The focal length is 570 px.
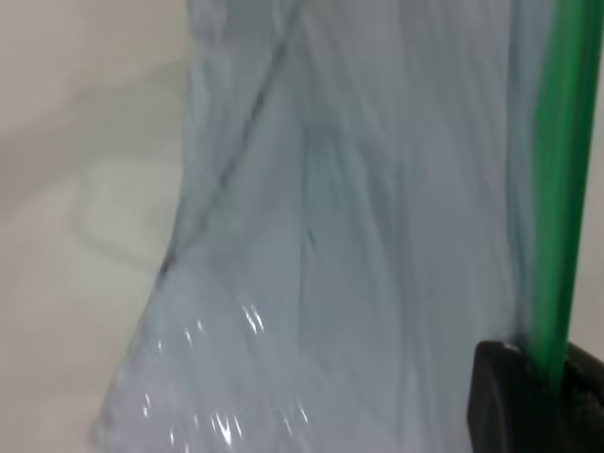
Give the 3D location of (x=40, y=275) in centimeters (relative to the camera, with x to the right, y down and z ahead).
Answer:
(-15.0, 2.6, 33.8)

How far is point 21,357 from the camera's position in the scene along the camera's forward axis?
319 mm

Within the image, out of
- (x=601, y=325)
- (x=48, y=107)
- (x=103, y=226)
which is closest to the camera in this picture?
(x=601, y=325)

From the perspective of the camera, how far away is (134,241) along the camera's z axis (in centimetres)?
33.7

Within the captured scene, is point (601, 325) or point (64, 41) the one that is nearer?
point (601, 325)

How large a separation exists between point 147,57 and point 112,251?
0.473 feet

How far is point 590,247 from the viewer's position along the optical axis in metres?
0.29

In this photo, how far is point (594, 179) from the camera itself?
301mm

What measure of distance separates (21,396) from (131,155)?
0.15 meters

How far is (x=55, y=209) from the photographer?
356 millimetres

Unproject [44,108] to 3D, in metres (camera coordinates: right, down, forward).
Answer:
(-0.171, -0.084, 0.392)

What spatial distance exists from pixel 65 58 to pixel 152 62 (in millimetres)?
68

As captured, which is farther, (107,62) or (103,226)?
(107,62)

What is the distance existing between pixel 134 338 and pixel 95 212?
84 millimetres

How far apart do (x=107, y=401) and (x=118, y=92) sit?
202 millimetres

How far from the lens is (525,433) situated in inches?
3.58

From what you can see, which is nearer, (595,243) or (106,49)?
(595,243)

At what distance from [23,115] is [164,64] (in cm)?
10.2

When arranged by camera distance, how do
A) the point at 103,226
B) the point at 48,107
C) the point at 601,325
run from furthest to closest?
the point at 48,107
the point at 103,226
the point at 601,325

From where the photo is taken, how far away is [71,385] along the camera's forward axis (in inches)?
12.12

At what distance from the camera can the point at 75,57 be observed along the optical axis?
40.8 cm

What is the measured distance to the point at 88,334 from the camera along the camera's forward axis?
31.8 cm

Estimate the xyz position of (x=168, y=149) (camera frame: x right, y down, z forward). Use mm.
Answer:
(-80, -51, 359)
